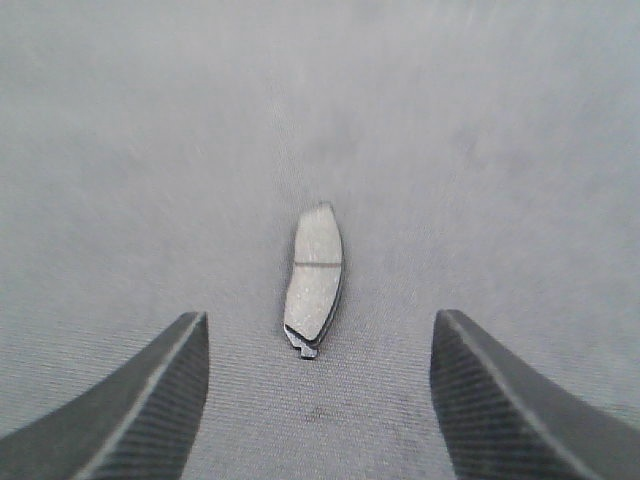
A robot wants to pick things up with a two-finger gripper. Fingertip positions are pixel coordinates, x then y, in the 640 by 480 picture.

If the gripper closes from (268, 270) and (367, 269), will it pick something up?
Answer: Yes

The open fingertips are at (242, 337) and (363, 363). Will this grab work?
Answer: No

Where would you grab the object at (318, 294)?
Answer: [[278, 269], [359, 273]]

